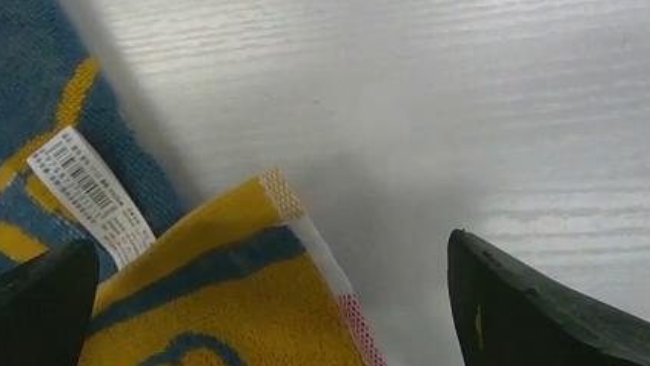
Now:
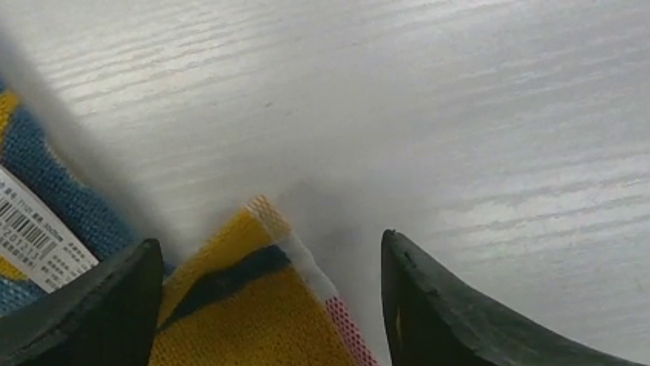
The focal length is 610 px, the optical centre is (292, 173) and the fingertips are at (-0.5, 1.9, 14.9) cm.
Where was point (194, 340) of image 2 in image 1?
[215, 307]
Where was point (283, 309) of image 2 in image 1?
[298, 294]
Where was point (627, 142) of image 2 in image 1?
[637, 178]
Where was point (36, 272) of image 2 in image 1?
[96, 229]
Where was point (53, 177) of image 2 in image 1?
[120, 141]
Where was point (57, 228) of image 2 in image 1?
[120, 194]
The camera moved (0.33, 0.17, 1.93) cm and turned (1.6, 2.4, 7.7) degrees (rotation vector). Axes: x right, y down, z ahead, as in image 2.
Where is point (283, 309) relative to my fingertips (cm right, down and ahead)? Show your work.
In image 1: (298, 294)
Lens distortion: too large to triangulate
Depth ≈ 14.8 cm
Right of the camera = (x − centre x) × depth / focal length = (283 − 292) × 14.8 / 610 = -0.2 cm
Down from the camera = (y − centre y) × depth / focal length = (309 − 173) × 14.8 / 610 = 3.3 cm
From the fingertips = (right, down, depth) − fingertips = (-0.2, 3.3, 14.8) − (-0.5, 1.9, 14.9) = (0.3, 1.4, -0.1) cm
Between the fingers? yes
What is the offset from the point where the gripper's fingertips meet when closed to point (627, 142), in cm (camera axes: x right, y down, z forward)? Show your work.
In image 1: (637, 178)
Lens distortion: small
Corrected for the turn = (637, 178) rotated by (-1.6, -2.4, -7.7) degrees = (603, 151)
Shift in x = 603 − 627 = -24 px
Pixels from centre = 603 − 292 = 311 px
Depth = (focal length × move right − pixels from centre × move ahead) / shift = (610 × 0.33 − 311 × 1.93) / (-24) = (201.3 − 600.23) / (-24) = -398.93 / (-24) = 16.6 cm
Right of the camera = (x − centre x) × depth / focal length = (627 − 292) × 16.6 / 610 = 9.1 cm
Down from the camera = (y − centre y) × depth / focal length = (142 − 173) × 16.6 / 610 = -0.8 cm
From the fingertips = (right, down, depth) − fingertips = (9.1, -0.8, 16.6) − (-0.5, 1.9, 14.9) = (9.6, -2.7, 1.7) cm
Between the fingers? no
